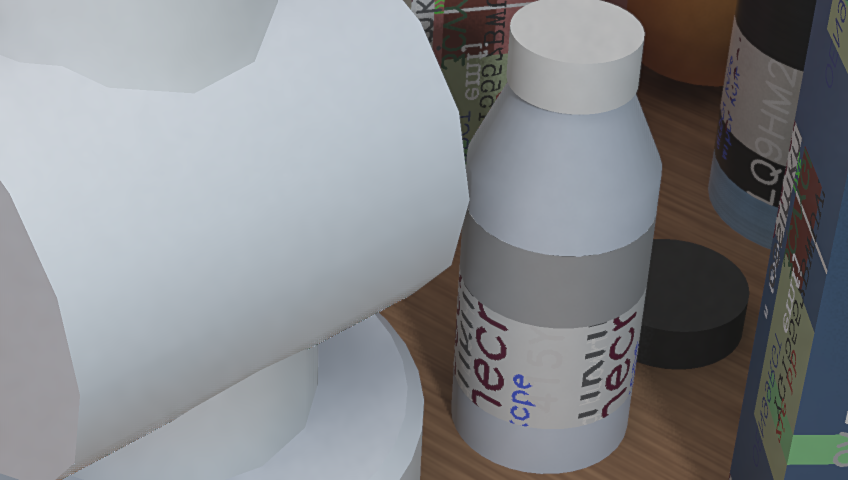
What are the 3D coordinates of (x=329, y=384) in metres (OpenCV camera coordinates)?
(-0.022, 0.034, 0.436)

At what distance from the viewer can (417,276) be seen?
1.337ft

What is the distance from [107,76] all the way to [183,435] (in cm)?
8.5

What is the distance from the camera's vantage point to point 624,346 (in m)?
0.450

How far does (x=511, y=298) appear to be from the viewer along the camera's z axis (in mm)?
436

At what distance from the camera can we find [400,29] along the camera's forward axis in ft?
1.269

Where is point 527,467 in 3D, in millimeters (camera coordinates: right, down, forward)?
(26, 57, 464)

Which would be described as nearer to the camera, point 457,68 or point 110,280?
point 110,280

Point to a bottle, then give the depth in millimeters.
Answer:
[556, 243], 423 millimeters

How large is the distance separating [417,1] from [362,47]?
5.46 inches

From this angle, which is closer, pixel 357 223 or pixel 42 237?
pixel 42 237

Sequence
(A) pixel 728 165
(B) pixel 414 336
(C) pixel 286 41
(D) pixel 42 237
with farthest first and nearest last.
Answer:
(A) pixel 728 165, (B) pixel 414 336, (C) pixel 286 41, (D) pixel 42 237

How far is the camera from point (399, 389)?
0.435 metres

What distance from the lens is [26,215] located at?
0.335m

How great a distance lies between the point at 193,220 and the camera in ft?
1.160

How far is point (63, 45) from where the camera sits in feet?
1.154

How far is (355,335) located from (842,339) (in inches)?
4.76

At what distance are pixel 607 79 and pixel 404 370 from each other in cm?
8.6
